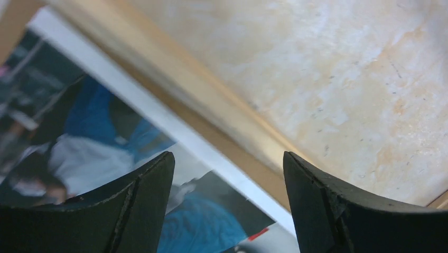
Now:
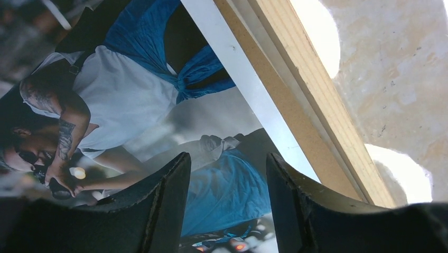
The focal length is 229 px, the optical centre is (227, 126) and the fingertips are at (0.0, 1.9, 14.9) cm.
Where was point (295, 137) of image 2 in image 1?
[245, 172]
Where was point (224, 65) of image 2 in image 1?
[160, 129]
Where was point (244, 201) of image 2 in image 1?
[217, 233]
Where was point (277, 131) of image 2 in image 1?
[227, 169]
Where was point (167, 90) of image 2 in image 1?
[122, 156]
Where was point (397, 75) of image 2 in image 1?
[321, 102]
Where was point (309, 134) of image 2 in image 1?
[255, 167]
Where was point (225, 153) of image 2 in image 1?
[187, 196]
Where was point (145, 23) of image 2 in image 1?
[91, 112]
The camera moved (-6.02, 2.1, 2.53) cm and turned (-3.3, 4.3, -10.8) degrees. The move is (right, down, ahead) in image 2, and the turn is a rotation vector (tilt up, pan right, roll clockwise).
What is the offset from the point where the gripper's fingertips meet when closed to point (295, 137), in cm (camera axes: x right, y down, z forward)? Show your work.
Same point in image 1: (245, 172)
Lens distortion: small
With the camera's turn undone = (245, 172) rotated by (3.3, -4.3, 10.8) degrees = (220, 159)
Shift in x = 220 - 295 = -75 px
Pixels from centre = 220 - 227 = -7 px
Depth = (focal length * move right - pixels from centre * move ahead) / shift = (229 * (-6.02) - (-7) * 2.53) / (-75) = (-1378.58 - (-17.71)) / (-75) = -1360.87 / (-75) = 18.1 cm
Right of the camera = (x - centre x) * depth / focal length = (295 - 227) * 18.1 / 229 = 5.4 cm
Down from the camera = (y - centre y) * depth / focal length = (137 - 126) * 18.1 / 229 = 0.9 cm
Offset = (right, down, depth) - fingertips = (5.4, 0.9, 18.1) - (0.0, 1.9, 14.9) = (5.4, -1.0, 3.2) cm
Would closing now pinch that exact spot? no
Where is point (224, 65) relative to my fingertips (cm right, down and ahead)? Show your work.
Same point in image 1: (160, 129)
Lens distortion: small
With the camera's turn undone = (160, 129) rotated by (3.3, -4.3, 10.8) degrees = (143, 101)
Shift in x = 143 - 224 = -81 px
Pixels from centre = 143 - 227 = -84 px
Depth = (focal length * move right - pixels from centre * move ahead) / shift = (229 * (-6.02) - (-84) * 2.53) / (-81) = (-1378.58 - (-212.52)) / (-81) = -1166.06 / (-81) = 14.4 cm
Right of the camera = (x - centre x) * depth / focal length = (224 - 227) * 14.4 / 229 = -0.2 cm
Down from the camera = (y - centre y) * depth / focal length = (65 - 126) * 14.4 / 229 = -3.8 cm
Offset = (right, down, depth) - fingertips = (-0.2, -3.8, 14.4) - (0.0, 1.9, 14.9) = (-0.2, -5.7, -0.5) cm
Would closing now pinch that exact spot? no
